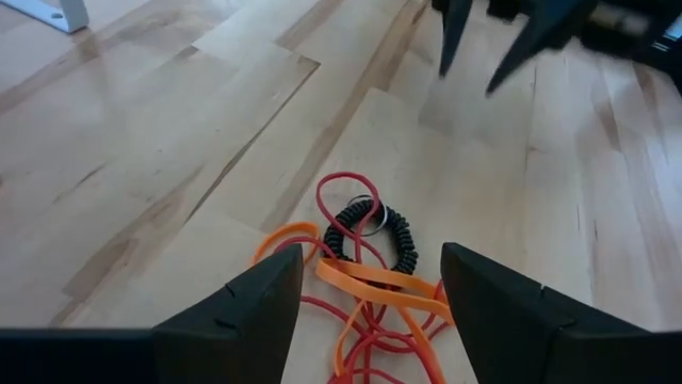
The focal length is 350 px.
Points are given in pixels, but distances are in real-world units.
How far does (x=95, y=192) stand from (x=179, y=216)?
0.140ft

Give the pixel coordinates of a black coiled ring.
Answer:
(371,230)

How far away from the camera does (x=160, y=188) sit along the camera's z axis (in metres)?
0.18

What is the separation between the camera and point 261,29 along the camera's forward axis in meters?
0.29

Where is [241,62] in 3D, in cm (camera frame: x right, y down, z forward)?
(-7.6, -9.9, 25.5)

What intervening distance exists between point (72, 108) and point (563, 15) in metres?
0.30

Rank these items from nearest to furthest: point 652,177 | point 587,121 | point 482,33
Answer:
point 652,177
point 587,121
point 482,33

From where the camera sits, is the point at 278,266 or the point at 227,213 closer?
the point at 278,266

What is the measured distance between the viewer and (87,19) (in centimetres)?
23.6

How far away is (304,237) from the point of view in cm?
17.8

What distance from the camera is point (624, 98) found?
1.196 feet

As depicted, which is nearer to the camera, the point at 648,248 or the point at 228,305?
the point at 228,305

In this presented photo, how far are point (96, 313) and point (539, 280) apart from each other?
0.23 metres

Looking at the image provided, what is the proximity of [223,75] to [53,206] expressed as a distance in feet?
0.43

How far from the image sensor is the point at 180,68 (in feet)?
0.78

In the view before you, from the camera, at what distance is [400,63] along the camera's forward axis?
304mm

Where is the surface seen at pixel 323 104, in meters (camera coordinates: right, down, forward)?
(-0.015, -0.066, 0.248)

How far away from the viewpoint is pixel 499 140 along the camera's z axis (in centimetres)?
27.1

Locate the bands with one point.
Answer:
(362, 293)
